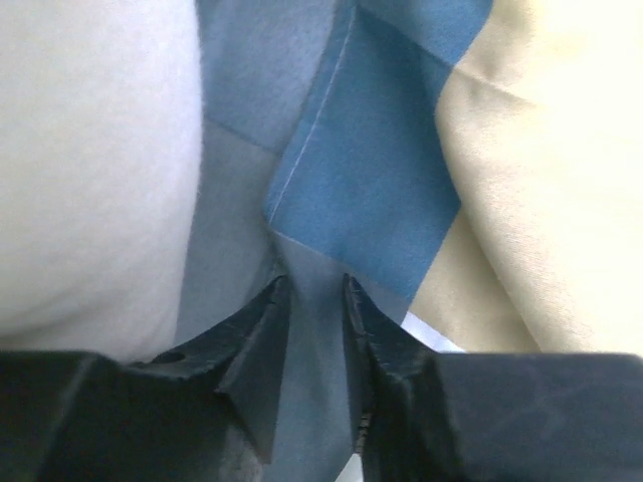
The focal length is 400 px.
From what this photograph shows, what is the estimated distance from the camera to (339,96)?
0.458 feet

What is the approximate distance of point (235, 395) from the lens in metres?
0.068

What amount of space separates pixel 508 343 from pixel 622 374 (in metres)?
0.114

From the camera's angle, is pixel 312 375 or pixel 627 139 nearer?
pixel 627 139

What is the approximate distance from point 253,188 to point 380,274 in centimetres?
5.7

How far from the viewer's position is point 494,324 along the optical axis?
0.139 metres

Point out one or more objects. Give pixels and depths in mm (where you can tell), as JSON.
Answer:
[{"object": "pillowcase", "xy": [353, 162], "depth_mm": 143}, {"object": "pillow", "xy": [90, 162]}]

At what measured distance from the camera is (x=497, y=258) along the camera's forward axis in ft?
0.427

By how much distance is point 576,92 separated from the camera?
0.122 meters

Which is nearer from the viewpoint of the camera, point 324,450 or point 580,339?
point 580,339

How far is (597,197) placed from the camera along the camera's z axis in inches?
4.86

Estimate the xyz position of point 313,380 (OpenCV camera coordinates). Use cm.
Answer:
(-0.6, 5.5, 15.3)

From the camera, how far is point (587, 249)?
0.123 metres

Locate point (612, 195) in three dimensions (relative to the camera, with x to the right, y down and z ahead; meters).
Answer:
(0.089, -0.014, 0.122)

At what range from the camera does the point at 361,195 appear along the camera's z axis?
0.476 ft

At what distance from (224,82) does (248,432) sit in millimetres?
113

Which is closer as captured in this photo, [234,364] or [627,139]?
[234,364]

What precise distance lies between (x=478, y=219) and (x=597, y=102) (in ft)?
0.164
